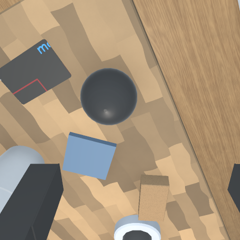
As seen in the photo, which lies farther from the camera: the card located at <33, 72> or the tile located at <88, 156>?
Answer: tile
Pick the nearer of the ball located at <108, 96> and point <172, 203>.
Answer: ball located at <108, 96>
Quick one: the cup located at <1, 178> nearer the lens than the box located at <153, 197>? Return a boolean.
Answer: true
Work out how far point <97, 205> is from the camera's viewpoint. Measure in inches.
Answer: 16.8
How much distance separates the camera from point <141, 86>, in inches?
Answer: 11.7
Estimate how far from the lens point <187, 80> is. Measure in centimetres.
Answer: 115.2
